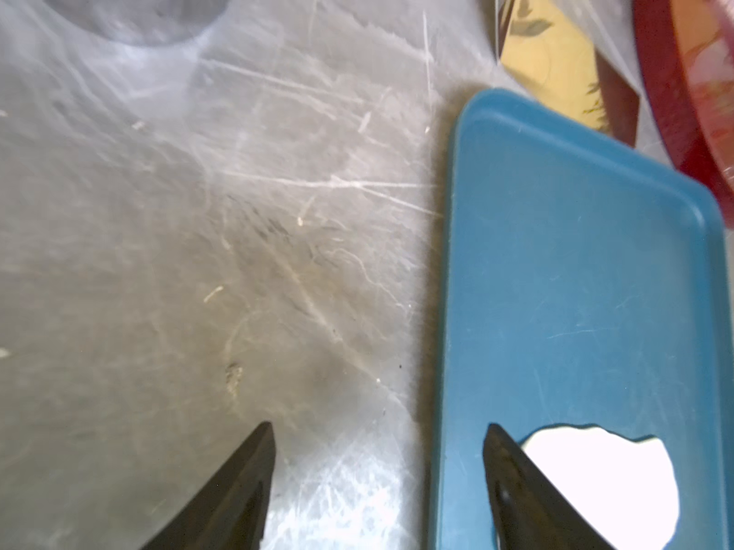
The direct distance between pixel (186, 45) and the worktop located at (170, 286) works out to 3.2 in.
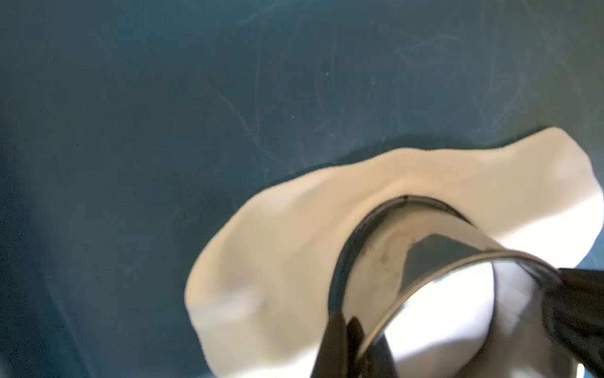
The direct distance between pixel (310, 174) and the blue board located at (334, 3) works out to 2.1 in.
